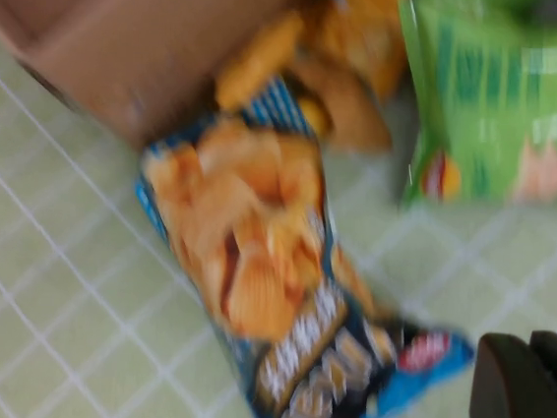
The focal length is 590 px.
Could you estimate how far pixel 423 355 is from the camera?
0.323 meters

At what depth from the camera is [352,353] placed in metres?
0.322

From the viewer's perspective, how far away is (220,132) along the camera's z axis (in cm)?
37.9

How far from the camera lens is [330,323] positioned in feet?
1.057

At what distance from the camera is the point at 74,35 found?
295 millimetres

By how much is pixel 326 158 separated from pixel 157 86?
12.1 centimetres

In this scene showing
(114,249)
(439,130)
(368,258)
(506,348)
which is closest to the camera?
(506,348)

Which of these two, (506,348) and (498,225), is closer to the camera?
(506,348)

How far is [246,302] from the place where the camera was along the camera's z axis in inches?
13.60

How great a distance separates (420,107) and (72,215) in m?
0.254

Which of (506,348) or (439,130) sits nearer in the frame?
(506,348)

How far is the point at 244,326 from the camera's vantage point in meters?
0.345

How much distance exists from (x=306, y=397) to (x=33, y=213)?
244 millimetres

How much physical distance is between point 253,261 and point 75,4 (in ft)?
0.750

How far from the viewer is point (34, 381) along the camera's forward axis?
404 mm

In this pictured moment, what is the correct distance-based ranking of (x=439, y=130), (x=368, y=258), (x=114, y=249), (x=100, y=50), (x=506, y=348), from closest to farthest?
(x=506, y=348), (x=100, y=50), (x=439, y=130), (x=368, y=258), (x=114, y=249)

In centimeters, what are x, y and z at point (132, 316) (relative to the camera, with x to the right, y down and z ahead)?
(-9.9, 7.3, 40.4)

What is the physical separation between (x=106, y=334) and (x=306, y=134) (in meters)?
0.191

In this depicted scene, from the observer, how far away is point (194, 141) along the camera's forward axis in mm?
385

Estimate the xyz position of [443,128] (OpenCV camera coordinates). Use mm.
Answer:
(96, -47, 346)

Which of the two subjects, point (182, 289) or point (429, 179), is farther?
point (182, 289)

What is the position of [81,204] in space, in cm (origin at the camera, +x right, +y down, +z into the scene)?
(-14.3, -0.3, 43.5)

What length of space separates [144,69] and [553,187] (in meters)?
0.246
